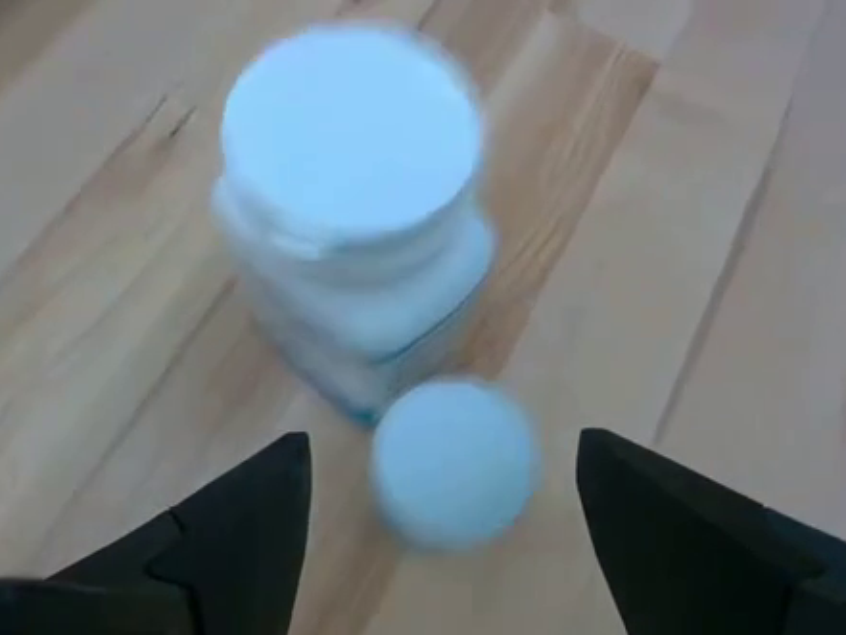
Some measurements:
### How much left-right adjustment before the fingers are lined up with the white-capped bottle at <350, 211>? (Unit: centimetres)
left: 1.5

